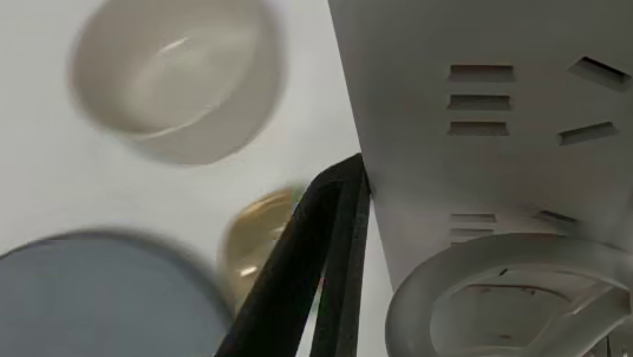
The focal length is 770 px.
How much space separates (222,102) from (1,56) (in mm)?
218

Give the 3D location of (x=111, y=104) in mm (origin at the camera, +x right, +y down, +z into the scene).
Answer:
(-129, -47, 533)

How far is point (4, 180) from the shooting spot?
0.539 m

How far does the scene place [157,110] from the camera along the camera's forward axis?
53.4cm

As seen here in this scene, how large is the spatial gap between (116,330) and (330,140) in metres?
0.167

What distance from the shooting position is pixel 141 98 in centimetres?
54.4

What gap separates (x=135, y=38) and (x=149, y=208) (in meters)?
0.126

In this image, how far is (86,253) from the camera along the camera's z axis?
1.608ft

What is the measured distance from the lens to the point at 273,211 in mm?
473

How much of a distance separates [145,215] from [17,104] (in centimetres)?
14.3

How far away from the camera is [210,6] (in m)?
0.540

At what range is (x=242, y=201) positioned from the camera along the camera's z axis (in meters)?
0.485

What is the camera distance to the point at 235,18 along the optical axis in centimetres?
53.9

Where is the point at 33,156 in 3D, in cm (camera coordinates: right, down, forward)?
(-18.1, -1.3, 54.2)

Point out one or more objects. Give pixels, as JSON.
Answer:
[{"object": "strip", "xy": [503, 24]}]
